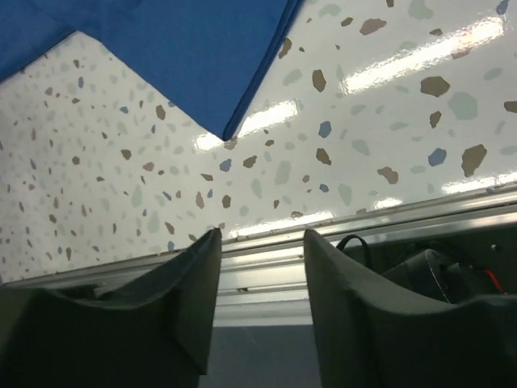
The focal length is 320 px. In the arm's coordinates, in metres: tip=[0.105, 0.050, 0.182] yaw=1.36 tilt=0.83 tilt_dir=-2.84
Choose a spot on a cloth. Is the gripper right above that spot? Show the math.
Cloth: at (207, 52)
Going straight down, the gripper lands at: (351, 188)
Gap right in the image ≈ -0.155 m
Gap up in the image ≈ 0.138 m
Image right, in the arm's axes = (cos(yaw), sin(yaw)) = (cos(1.36), sin(1.36)) = (0.209, 0.978)
Image up, in the arm's axes = (-sin(yaw), cos(yaw)) = (-0.978, 0.209)
Move = gap right × image right + gap up × image up = -0.155 × (0.209, 0.978) + 0.138 × (-0.978, 0.209) = (-0.167, -0.123) m
New position = tip + move = (0.105, 0.050) + (-0.167, -0.123) = (-0.062, -0.073) m
Length of the move = √((-0.167)² + (-0.123)²) = 0.207 m
Lined up (within 0.02 m)? 0.207 ≥ 0.02, so no
